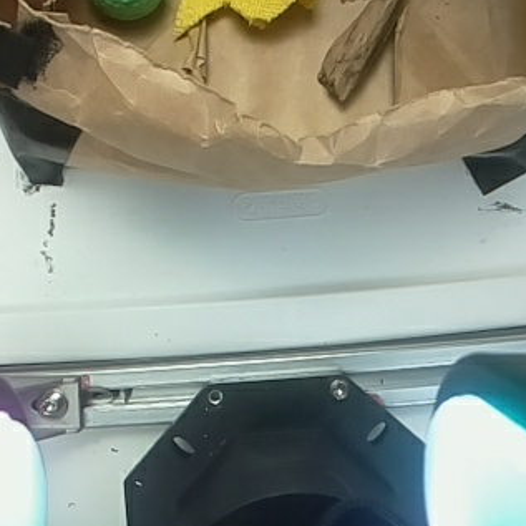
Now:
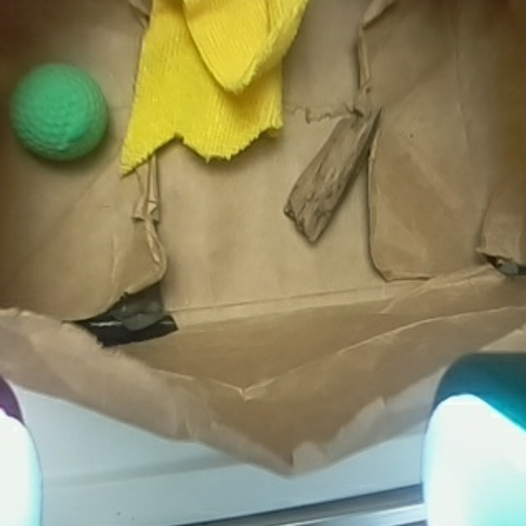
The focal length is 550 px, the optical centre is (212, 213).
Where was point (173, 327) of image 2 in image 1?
hidden
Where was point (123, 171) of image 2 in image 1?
[177, 34]
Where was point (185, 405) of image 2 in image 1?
[216, 108]
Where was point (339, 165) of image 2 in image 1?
[367, 29]
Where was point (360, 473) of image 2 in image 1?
[380, 317]
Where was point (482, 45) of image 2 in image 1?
out of view
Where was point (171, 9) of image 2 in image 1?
out of view
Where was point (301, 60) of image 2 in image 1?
out of view
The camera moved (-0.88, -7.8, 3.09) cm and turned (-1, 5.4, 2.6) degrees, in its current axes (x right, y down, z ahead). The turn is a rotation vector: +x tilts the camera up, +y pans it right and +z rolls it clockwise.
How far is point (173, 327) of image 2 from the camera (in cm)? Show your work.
In image 1: hidden, so can't triangulate
Estimated depth ≈ 25.0 cm
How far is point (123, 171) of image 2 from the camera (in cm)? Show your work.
In image 1: (177, 34)
Lens distortion: small
Without the rotation = (177, 34) rotated by (1, -5.4, -2.6) degrees = (116, 24)
Disparity in y = 24 - 171 = -147 px
Pixels from centre = 24 - 213 = -189 px
Depth = (focal length * move down - pixels from centre * move ahead) / disparity = (550 * (-7.8) - (-189) * 3.09) / (-147) = (-4290 - (-584.01)) / (-147) = -3705.99 / (-147) = 25.2 cm
